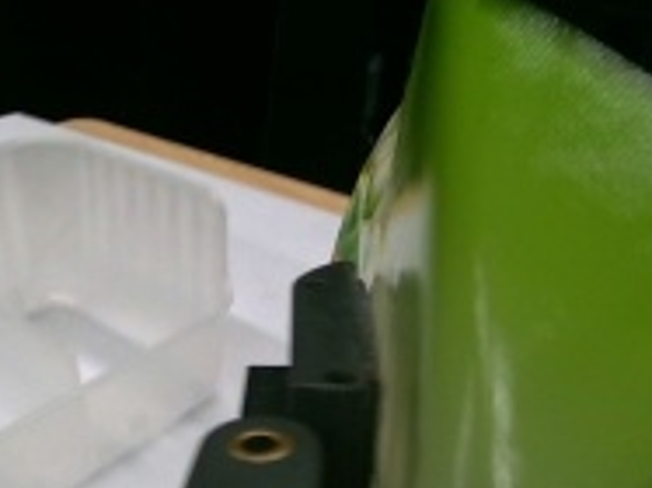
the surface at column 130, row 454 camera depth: 31.0 centimeters
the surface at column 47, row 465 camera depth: 26.9 centimeters
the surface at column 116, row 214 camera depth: 37.5 centimeters
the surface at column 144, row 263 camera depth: 37.2 centimeters
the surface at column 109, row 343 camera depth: 38.3 centimeters
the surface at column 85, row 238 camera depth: 39.7 centimeters
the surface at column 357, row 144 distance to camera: 167.4 centimeters
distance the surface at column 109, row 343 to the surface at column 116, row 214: 6.6 centimeters
